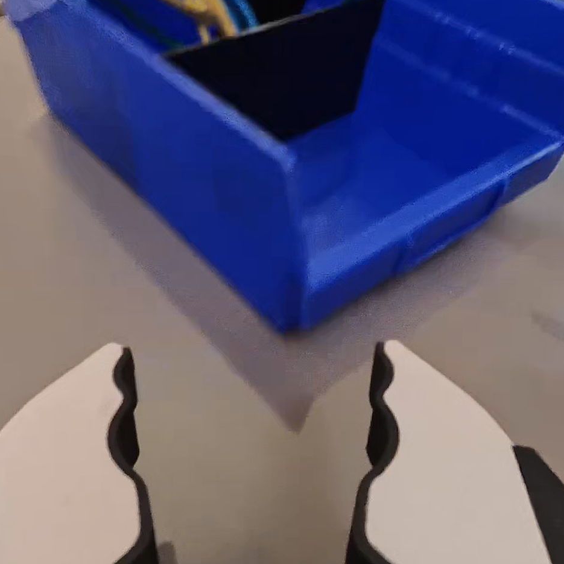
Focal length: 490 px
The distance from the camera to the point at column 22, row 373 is 8 in.
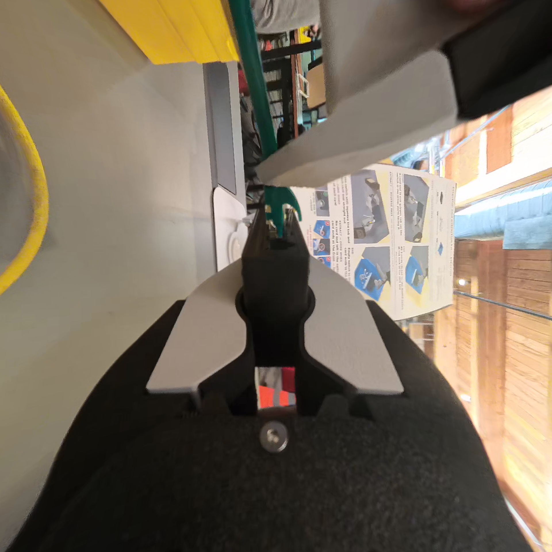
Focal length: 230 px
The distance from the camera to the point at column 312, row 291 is 4 in.
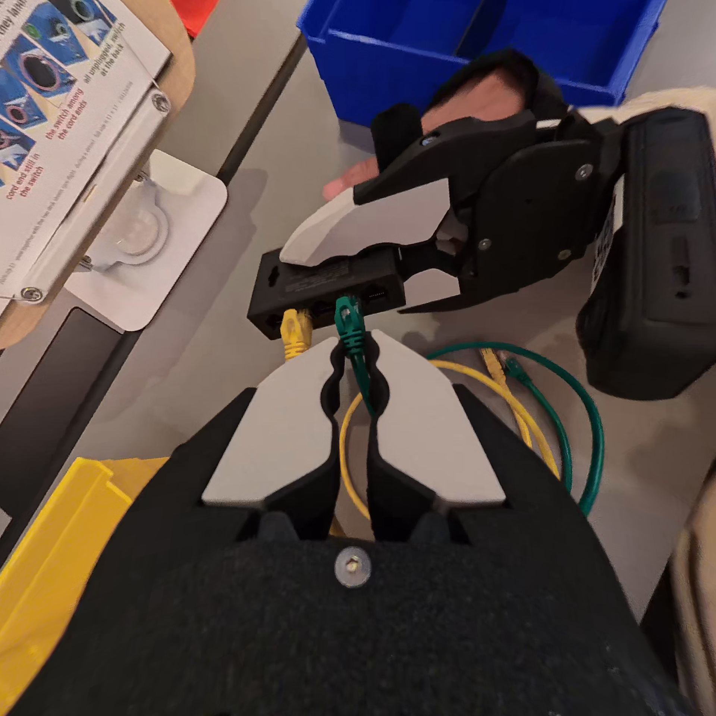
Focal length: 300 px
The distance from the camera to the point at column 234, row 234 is 15 in.
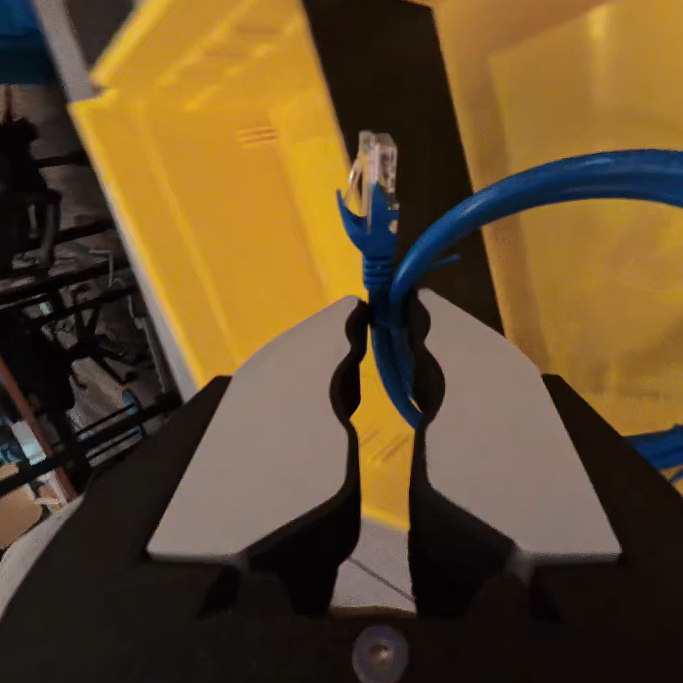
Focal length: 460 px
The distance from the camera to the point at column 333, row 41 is 6 in.
